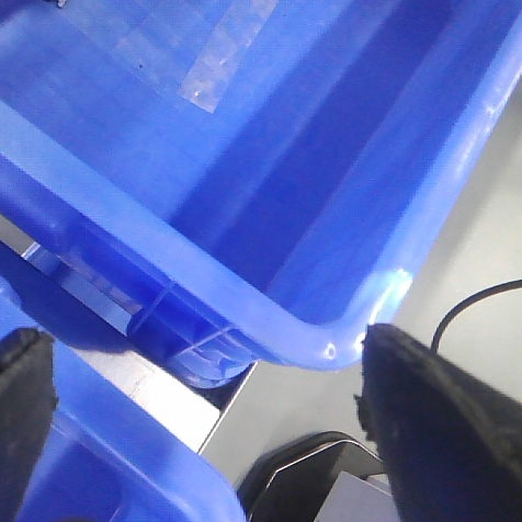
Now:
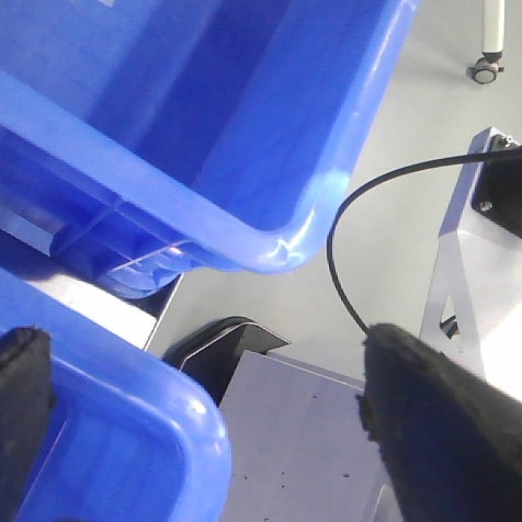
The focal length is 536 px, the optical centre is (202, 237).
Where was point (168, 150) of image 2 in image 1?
[252, 244]
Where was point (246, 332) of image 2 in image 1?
[344, 451]
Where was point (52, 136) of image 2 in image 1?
[112, 216]
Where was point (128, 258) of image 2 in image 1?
[189, 342]
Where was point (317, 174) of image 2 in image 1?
[375, 273]
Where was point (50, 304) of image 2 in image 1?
[85, 370]
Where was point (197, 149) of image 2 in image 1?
[282, 245]
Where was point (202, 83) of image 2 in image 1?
[292, 183]
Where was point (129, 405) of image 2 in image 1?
[152, 488]
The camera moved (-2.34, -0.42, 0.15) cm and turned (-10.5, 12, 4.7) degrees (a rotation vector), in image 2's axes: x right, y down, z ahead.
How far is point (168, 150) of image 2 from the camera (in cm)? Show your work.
Match in image 1: (252, 244)
Lens distortion: small
Without the rotation = (252, 244) rotated by (10.5, -12, -4.7) degrees = (135, 145)
Disparity in x = 135 − 168 = -33 px
Pixels from centre = 135 − 202 = -67 px
Depth = (focal length × move right − pixels from centre × move ahead) / disparity = (536 × (-2.34) − (-67) × 0.15) / (-33) = (-1254.24 − (-10.05)) / (-33) = -1244.19 / (-33) = 37.7 cm
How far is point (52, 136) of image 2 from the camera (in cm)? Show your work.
Match in image 1: (112, 216)
Lens distortion: small
Without the rotation = (112, 216) rotated by (10.5, -12, -4.7) degrees = (-19, 124)
Disparity in x = -19 − 52 = -71 px
Pixels from centre = -19 − 202 = -221 px
Depth = (focal length × move right − pixels from centre × move ahead) / disparity = (536 × (-2.34) − (-221) × 0.15) / (-71) = (-1254.24 − (-33.15)) / (-71) = -1221.09 / (-71) = 17.2 cm
